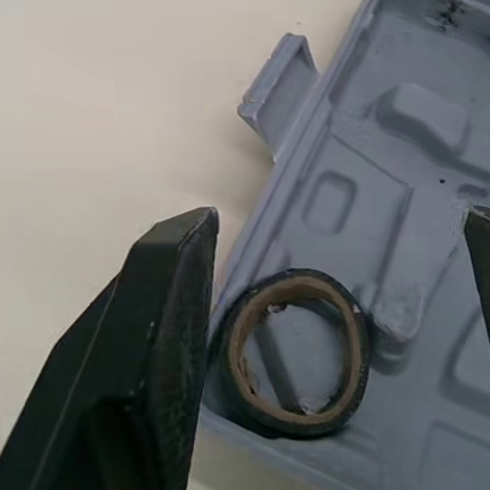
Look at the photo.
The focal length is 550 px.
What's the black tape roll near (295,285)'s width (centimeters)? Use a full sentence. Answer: To grasp the black tape roll near (295,285), the gripper must open about 4.0 centimeters.
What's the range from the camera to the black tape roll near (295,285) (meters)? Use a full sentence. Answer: From the viewpoint of this photo, the black tape roll near (295,285) is 0.158 meters away.
